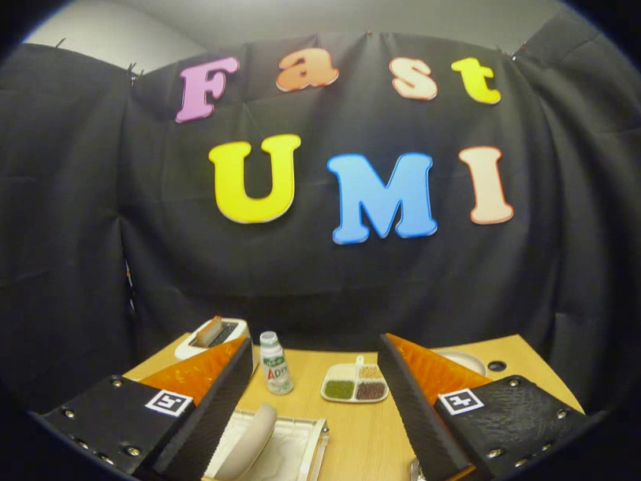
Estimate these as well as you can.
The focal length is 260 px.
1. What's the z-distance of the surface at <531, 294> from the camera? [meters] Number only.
0.677
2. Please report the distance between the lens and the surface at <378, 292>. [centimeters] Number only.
76.6
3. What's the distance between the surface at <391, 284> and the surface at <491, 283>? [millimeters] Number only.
351
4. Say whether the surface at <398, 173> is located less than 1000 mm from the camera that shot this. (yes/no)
Yes
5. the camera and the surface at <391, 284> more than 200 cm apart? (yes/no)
No
